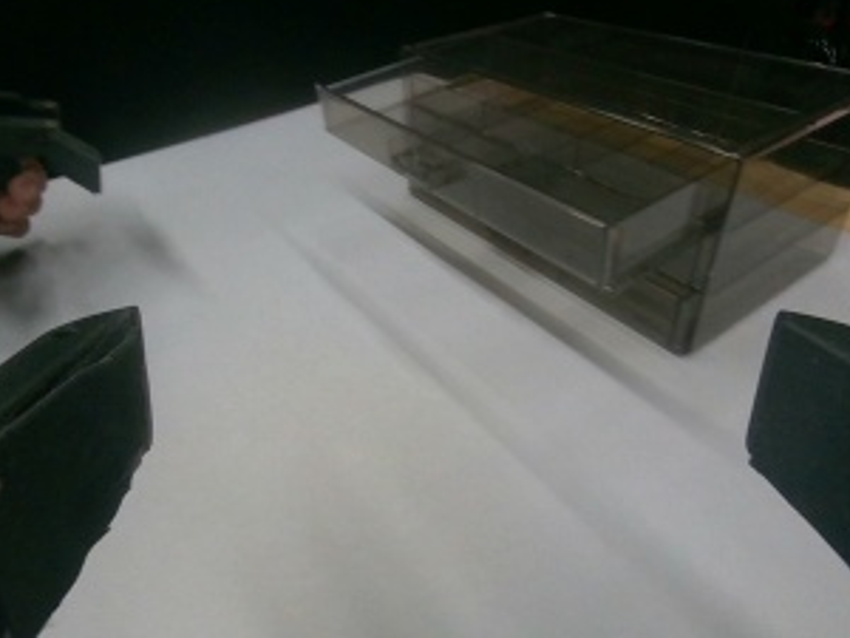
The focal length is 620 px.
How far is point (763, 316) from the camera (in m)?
0.322
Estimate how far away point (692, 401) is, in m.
0.280
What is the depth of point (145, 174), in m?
0.529
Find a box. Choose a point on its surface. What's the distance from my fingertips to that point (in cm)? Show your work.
Where the fingertips would meet: pixel (433, 333), depth: about 11.2 cm
Box: pixel (647, 157), depth: about 27.4 cm
Ahead = object depth - fingertip depth = 27.4 - 11.2 = 16.2 cm
Right of the fingertips: about 10.9 cm
Down from the fingertips: about -6.9 cm
Distance = sqrt(ahead^2 + right^2 + down^2) = sqrt(16.2^2 + 10.9^2 + (-6.9)^2) = 20.7 cm
